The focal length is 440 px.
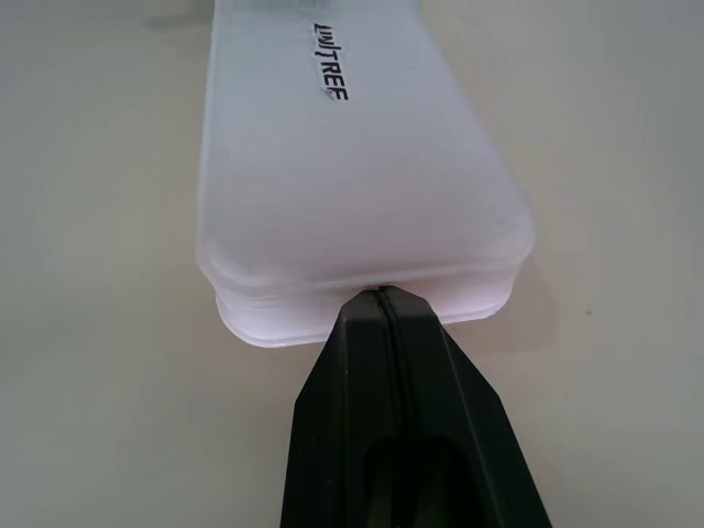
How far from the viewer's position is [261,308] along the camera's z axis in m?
0.095

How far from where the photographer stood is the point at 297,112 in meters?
0.117

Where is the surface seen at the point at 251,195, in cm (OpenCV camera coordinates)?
(-2.1, -1.5, 9.8)

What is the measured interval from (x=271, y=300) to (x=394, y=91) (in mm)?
75

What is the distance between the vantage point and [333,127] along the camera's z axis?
4.52 inches

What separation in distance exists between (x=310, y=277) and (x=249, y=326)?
0.024 metres

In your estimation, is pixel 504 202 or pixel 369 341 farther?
pixel 504 202

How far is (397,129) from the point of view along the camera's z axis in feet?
0.384

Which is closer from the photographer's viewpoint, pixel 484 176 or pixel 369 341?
pixel 369 341

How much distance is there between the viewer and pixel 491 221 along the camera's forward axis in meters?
0.100

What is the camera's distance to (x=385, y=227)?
0.315 feet

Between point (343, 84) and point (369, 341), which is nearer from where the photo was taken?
point (369, 341)

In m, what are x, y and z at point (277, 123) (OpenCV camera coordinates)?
(-0.018, -0.036, 0.113)

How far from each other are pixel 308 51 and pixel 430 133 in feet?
0.166

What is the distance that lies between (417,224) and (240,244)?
39mm

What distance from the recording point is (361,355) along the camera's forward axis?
66mm

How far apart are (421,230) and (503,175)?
31 mm

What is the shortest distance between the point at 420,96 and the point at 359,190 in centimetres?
4.5

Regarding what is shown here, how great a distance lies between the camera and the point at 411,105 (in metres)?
0.124

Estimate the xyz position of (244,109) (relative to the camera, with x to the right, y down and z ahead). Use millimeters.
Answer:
(-27, -41, 115)

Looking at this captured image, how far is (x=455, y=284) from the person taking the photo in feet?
0.329
